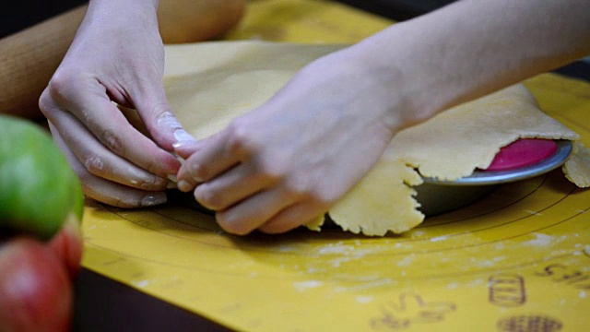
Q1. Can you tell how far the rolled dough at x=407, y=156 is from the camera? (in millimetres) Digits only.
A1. 662

